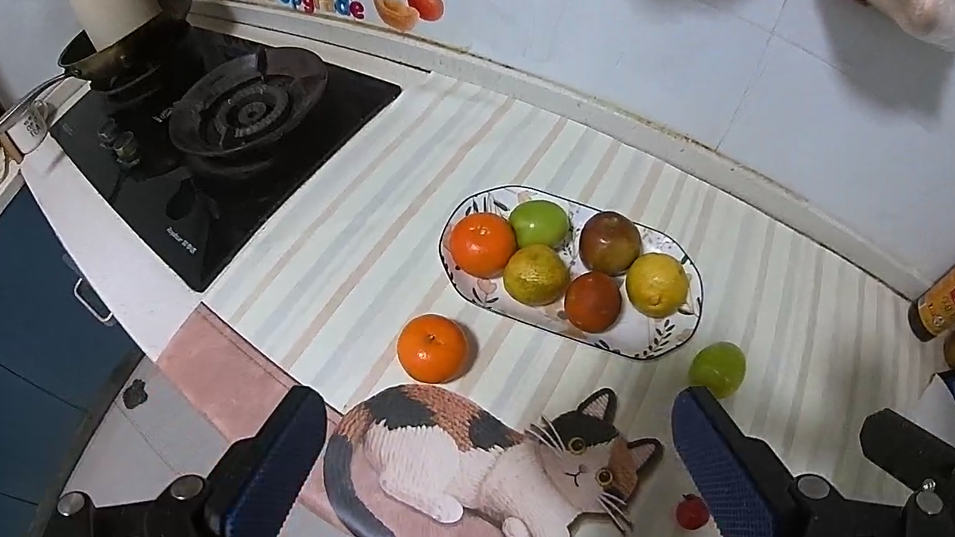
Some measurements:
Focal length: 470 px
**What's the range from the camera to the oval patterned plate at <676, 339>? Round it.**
43 cm

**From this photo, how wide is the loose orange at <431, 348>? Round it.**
7 cm

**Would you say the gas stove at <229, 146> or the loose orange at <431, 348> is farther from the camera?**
the gas stove

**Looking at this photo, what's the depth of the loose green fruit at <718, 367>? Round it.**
39 cm

